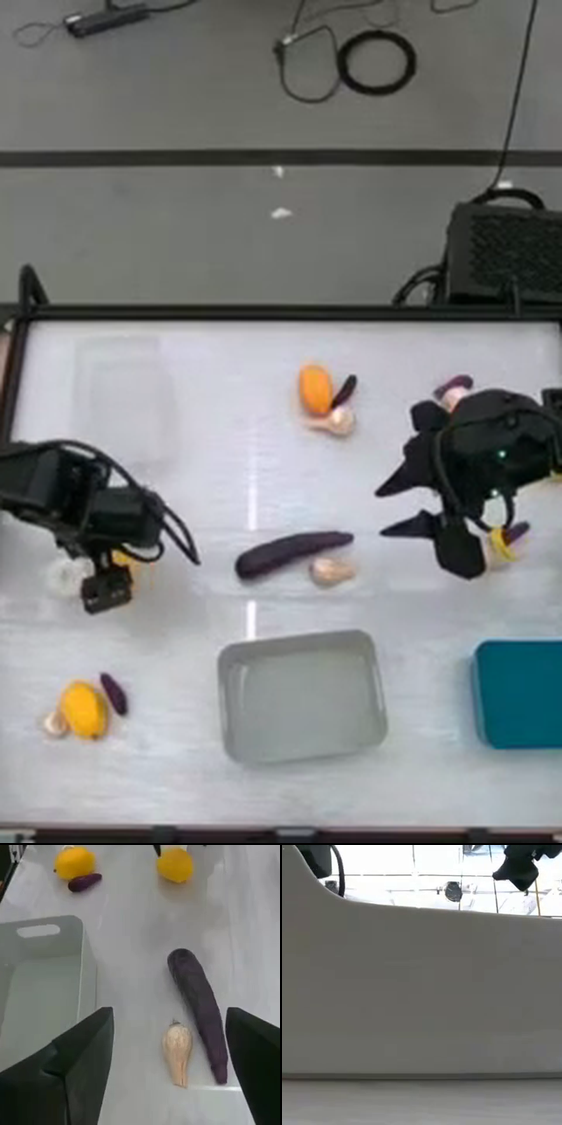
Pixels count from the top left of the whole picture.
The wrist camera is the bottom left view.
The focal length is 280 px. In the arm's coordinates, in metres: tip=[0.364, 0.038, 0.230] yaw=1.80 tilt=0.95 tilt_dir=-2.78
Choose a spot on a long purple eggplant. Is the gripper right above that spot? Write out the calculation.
Long purple eggplant: pixel (200, 1016)
Spot straight below the gripper: (193, 1104)
Gap right in the image ≈ 0.016 m
Gap up in the image ≈ 0.087 m
Image right, in the arm's axes = (cos(yaw), sin(yaw)) = (cos(1.80), sin(1.80)) = (-0.227, 0.974)
Image up, in the arm's axes = (-sin(yaw), cos(yaw)) = (-0.974, -0.227)
Move = gap right × image right + gap up × image up = 0.016 × (-0.227, 0.974) + 0.087 × (-0.974, -0.227) = (-0.088, -0.004) m
New position = tip + move = (0.364, 0.038) + (-0.088, -0.004) = (0.276, 0.034) m
Length of the move = √((-0.088)² + (-0.004)²) = 0.088 m
Lined up (within 0.02 m)? 0.088 ≥ 0.02, so no
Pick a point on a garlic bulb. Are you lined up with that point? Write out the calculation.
Garlic bulb: pixel (177, 1050)
Spot straight below the gripper: (193, 1104)
Gap right in the image ≈ -0.012 m
Gap up in the image ≈ 0.048 m
Image right, in the arm's axes = (cos(yaw), sin(yaw)) = (cos(1.80), sin(1.80)) = (-0.227, 0.974)
Image up, in the arm's axes = (-sin(yaw), cos(yaw)) = (-0.974, -0.227)
Move = gap right × image right + gap up × image up = -0.012 × (-0.227, 0.974) + 0.048 × (-0.974, -0.227) = (-0.044, -0.023) m
New position = tip + move = (0.364, 0.038) + (-0.044, -0.023) = (0.320, 0.015) m
Length of the move = √((-0.044)² + (-0.023)²) = 0.050 m
Lined up (within 0.02 m)? 0.050 ≥ 0.02, so no
